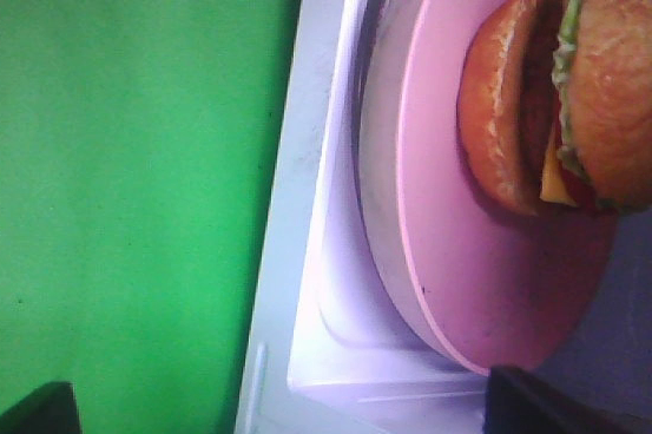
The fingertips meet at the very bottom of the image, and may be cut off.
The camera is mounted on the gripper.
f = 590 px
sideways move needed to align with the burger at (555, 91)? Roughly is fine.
Right: 12cm.
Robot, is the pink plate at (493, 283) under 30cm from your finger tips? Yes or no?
Yes.
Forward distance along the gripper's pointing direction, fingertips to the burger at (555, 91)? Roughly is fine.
14cm.
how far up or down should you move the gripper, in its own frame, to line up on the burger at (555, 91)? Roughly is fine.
Up: 5cm.
